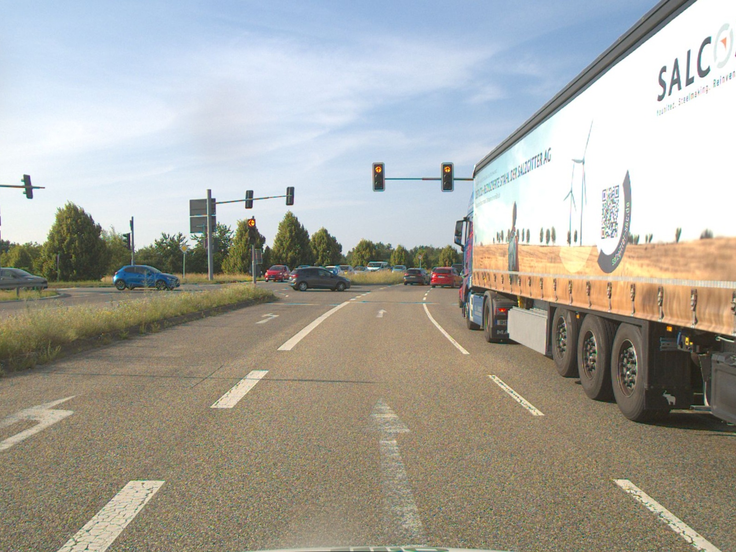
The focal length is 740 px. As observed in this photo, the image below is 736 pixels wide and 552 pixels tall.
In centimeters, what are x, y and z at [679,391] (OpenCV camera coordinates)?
(299, 105, 721)

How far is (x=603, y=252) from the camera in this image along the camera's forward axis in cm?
871

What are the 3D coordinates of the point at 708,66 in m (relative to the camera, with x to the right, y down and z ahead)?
(2.86, -1.68, 6.31)

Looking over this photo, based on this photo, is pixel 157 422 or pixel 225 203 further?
pixel 225 203

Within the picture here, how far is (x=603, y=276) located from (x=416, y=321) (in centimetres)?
1355

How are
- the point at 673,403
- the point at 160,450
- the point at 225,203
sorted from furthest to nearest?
the point at 225,203 > the point at 673,403 > the point at 160,450

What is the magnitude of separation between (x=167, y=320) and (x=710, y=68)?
15583 millimetres

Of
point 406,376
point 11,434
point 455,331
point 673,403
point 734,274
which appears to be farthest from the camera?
point 455,331

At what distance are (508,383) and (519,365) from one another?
2.18 m

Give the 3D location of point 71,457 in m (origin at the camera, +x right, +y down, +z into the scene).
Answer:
(-2.37, 1.38, 5.88)

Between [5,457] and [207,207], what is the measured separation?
56358mm

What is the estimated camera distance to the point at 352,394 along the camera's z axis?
9.00 metres

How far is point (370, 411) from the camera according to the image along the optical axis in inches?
319

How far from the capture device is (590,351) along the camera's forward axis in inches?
372

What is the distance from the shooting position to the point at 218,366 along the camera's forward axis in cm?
1148

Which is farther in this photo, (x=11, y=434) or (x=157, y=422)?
(x=157, y=422)

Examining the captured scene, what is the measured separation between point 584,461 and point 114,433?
4.17m

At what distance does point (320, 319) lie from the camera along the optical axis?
72.9 ft

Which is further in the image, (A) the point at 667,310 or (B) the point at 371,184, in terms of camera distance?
(B) the point at 371,184

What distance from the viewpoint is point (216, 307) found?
25315mm

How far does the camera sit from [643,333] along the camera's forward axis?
25.0 feet

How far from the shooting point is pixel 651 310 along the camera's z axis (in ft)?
23.8

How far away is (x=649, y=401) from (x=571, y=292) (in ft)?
9.05
